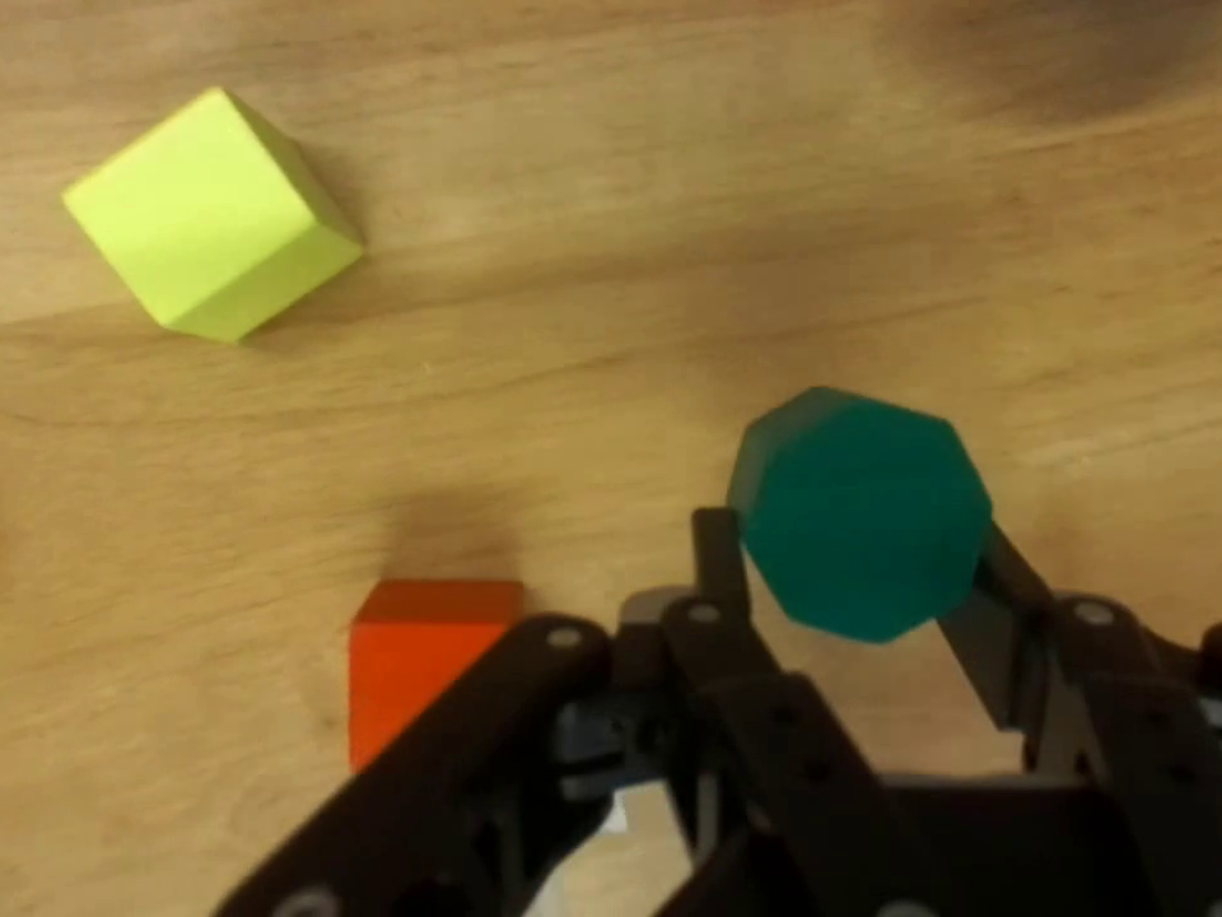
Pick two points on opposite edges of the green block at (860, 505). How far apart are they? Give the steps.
True size ~ 3.8 cm
Endpoints: (825, 631), (889, 404)
Apparent size = sqrt((889 - 825)**2 + (631 - 404)**2) = 236 px
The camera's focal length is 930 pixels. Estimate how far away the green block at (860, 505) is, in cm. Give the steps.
Distance = focal length * true size / apparent size = 930 * 3.8 / 236 = 15.0 cm
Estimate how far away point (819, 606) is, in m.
0.148
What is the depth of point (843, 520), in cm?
14.5
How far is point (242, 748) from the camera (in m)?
0.212
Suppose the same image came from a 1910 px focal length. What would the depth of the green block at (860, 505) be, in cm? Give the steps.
Distance = focal length * true size / apparent size = 1910 * 3.8 / 236 = 30.8 cm
